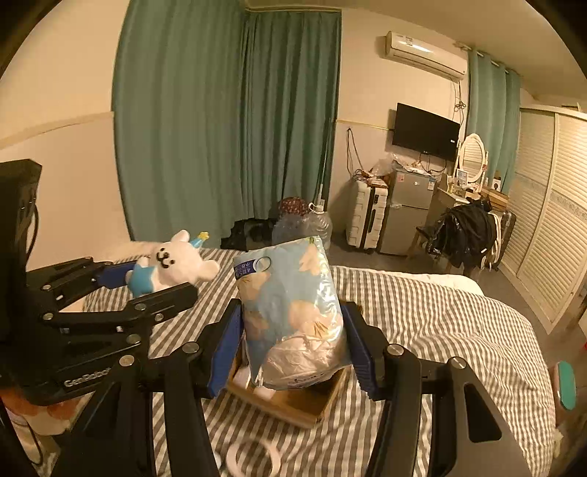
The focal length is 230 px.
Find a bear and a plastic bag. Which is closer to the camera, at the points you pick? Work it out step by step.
Bear: pixel (172, 261), depth ≈ 15.1 cm
Plastic bag: pixel (293, 309), depth ≈ 9.7 cm
Compare the depths: 9.7 < 15.1
Closer: plastic bag
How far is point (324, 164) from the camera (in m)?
2.051
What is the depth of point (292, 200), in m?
2.170
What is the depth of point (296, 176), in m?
2.190
